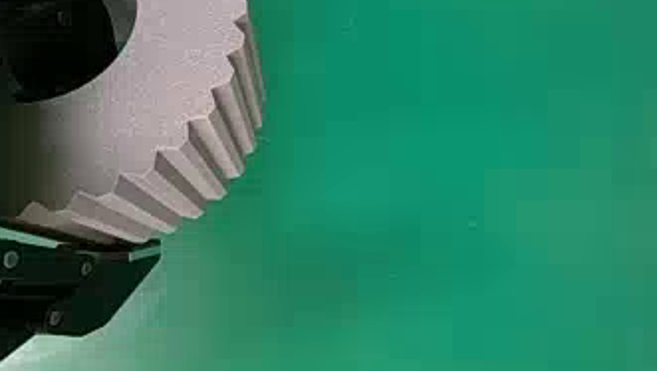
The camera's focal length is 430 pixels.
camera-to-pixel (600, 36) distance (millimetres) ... 320
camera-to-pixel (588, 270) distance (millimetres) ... 355
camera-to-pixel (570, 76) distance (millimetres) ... 317
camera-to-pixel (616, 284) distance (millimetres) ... 374
